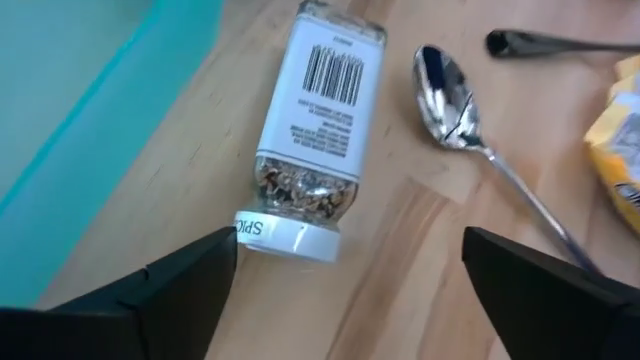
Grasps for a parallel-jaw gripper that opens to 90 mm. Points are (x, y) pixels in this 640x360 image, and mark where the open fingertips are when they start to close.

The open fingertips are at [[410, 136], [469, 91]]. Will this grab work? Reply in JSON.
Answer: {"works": true}

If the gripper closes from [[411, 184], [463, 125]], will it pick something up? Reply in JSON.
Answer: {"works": false, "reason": "finger_hits_object"}

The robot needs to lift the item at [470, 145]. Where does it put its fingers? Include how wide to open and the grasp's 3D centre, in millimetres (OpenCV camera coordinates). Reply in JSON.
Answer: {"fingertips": [[399, 138], [475, 85]], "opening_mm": 64, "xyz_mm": [67, -42, 185]}

